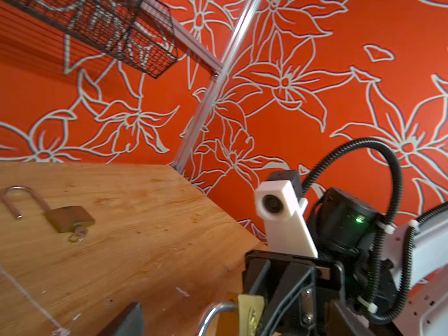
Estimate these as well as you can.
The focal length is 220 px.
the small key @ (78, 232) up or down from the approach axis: down
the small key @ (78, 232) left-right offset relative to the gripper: 259 mm to the left
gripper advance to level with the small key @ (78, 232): 240 mm
